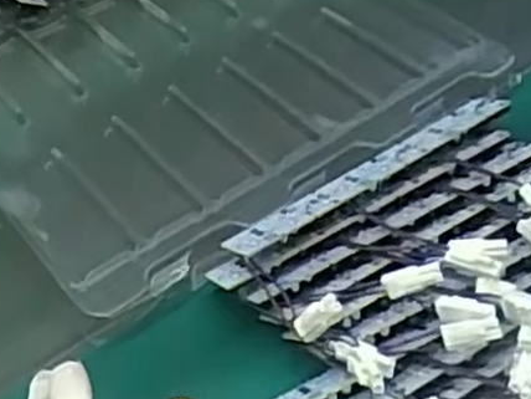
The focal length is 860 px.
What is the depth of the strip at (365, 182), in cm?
46.4
